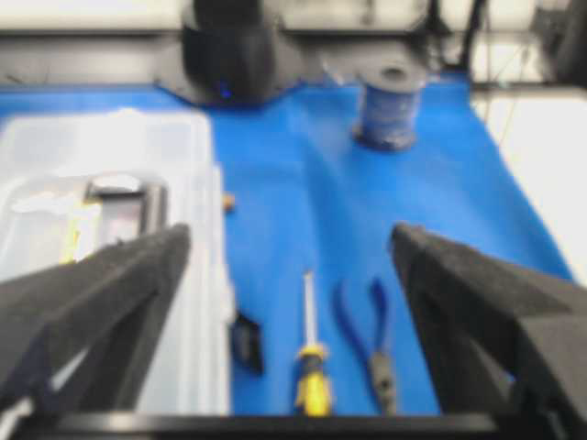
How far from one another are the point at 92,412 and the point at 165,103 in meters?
0.533

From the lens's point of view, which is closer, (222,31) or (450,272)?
(450,272)

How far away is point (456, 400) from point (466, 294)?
2.7 centimetres

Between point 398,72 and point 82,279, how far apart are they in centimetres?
50.6

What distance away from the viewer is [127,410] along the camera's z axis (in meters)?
0.126

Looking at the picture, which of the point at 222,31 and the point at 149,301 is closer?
the point at 149,301

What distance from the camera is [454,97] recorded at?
26.14 inches

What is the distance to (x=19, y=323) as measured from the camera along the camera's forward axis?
0.092m

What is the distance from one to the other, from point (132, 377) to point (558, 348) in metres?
0.087

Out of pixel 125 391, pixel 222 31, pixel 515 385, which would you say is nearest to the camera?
pixel 515 385

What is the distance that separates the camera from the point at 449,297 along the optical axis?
12.0 centimetres

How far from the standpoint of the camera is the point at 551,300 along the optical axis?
0.324ft

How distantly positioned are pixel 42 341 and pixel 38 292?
0.016m

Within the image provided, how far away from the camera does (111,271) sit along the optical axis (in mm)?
117

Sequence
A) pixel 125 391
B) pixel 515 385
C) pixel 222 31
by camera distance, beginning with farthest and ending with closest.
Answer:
pixel 222 31 → pixel 125 391 → pixel 515 385

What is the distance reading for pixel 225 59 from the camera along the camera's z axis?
23.79 inches

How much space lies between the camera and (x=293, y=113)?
62.1 centimetres

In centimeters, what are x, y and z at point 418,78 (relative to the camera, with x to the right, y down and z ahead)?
(12.9, -13.2, 55.6)

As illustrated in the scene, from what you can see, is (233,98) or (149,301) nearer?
(149,301)

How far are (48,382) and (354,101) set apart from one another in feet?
1.921

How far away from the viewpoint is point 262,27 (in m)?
0.599

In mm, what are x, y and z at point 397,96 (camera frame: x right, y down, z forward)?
(108, -112, 548)

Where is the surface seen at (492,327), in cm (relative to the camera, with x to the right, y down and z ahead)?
(3.6, 1.9, 9.9)
